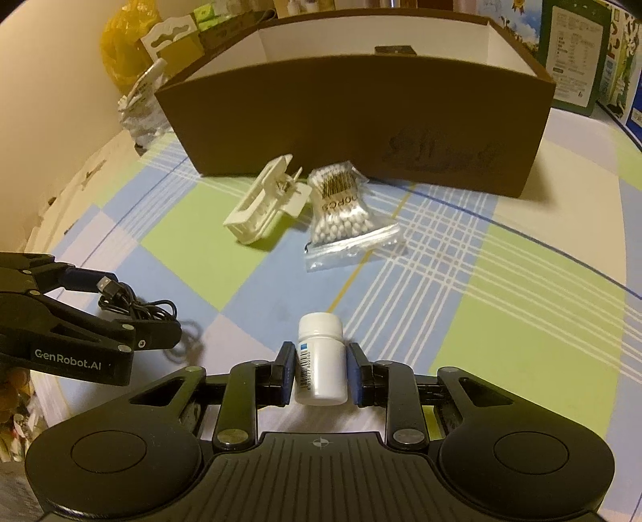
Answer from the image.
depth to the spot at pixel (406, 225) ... 23.2 centimeters
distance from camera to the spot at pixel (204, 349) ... 20.3 centimeters
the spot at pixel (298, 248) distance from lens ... 23.8 centimeters
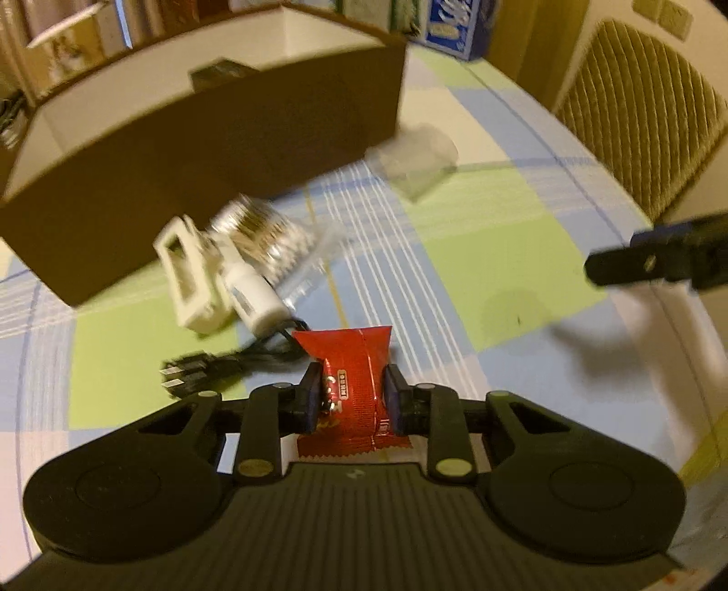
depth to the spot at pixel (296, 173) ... 27.5 centimeters
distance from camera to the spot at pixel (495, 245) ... 26.2 centimeters
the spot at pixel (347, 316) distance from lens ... 22.5 centimeters
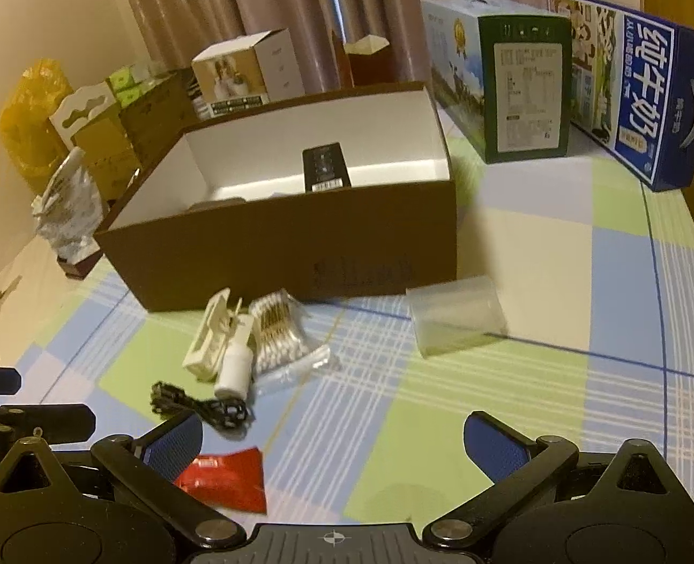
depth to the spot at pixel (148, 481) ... 6.6 centimeters
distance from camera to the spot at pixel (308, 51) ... 142.4 centimeters
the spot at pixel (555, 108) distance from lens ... 43.8 centimeters
